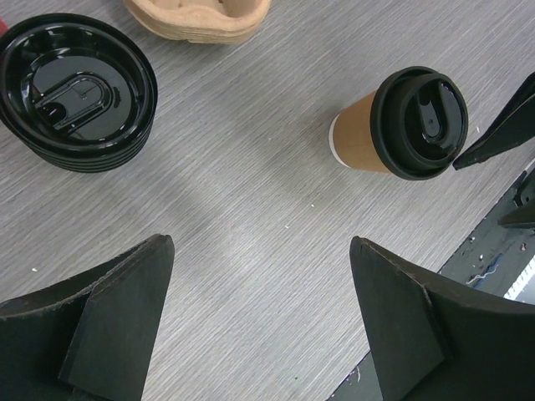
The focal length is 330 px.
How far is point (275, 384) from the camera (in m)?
0.321
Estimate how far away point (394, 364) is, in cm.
10.0
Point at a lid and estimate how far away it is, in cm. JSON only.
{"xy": [78, 92], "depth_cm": 20.7}
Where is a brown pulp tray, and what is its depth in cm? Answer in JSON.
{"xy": [197, 21], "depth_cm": 21.8}
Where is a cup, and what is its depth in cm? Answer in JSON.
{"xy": [405, 129], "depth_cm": 24.0}
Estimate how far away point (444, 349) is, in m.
0.072
